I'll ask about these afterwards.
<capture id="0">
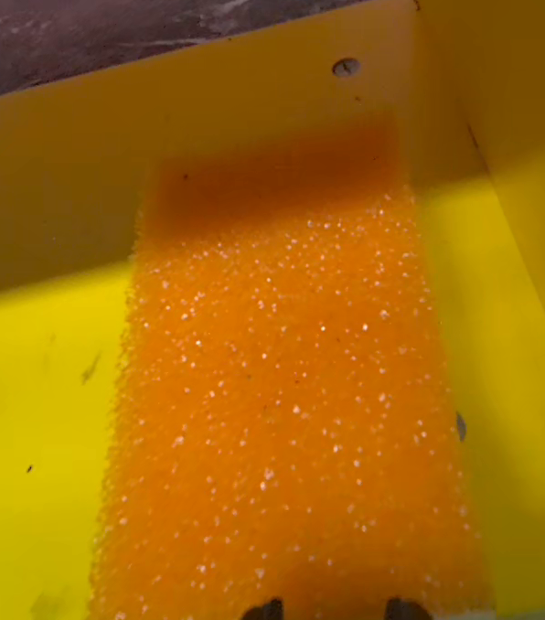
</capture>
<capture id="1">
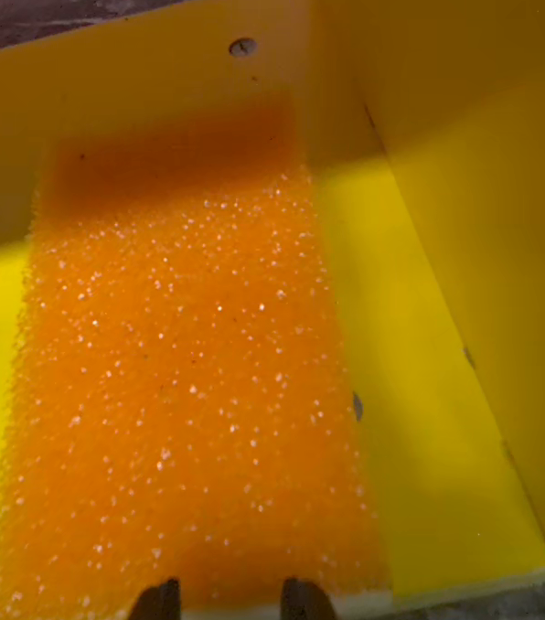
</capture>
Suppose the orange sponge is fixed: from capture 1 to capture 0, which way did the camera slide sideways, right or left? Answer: left
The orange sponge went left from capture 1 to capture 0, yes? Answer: no
